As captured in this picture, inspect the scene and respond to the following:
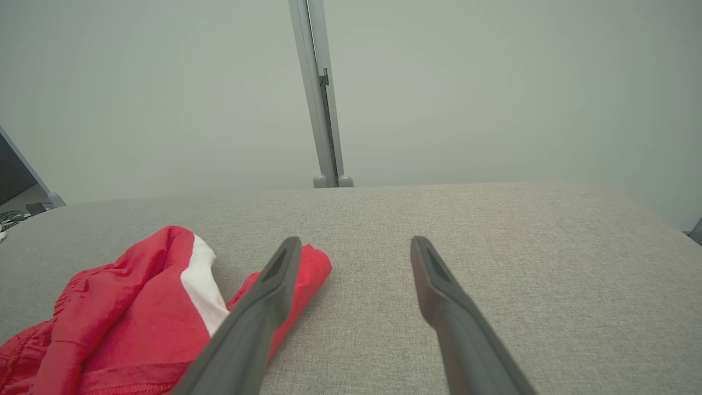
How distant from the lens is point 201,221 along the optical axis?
37.5cm

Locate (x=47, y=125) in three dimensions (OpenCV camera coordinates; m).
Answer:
(-0.908, -0.279, 0.764)

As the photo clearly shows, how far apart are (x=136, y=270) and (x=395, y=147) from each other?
1.945 ft

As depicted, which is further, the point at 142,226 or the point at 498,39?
the point at 498,39

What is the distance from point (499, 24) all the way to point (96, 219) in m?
0.807

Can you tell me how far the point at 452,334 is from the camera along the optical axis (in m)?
0.070

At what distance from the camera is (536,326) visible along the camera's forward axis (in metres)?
0.206

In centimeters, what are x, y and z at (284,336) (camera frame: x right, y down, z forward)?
(-5.3, 9.4, 21.5)

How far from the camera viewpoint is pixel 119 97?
0.699 m

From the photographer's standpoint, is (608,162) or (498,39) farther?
(608,162)

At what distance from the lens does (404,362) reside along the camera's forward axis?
0.191m

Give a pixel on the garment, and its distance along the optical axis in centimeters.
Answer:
(136,312), 19.2 centimeters

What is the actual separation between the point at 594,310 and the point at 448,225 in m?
0.151

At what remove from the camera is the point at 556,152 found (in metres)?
0.631

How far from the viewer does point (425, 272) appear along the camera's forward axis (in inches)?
3.44

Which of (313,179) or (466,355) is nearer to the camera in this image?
(466,355)

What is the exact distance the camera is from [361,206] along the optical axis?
37.1cm

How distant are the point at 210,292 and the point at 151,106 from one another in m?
0.758
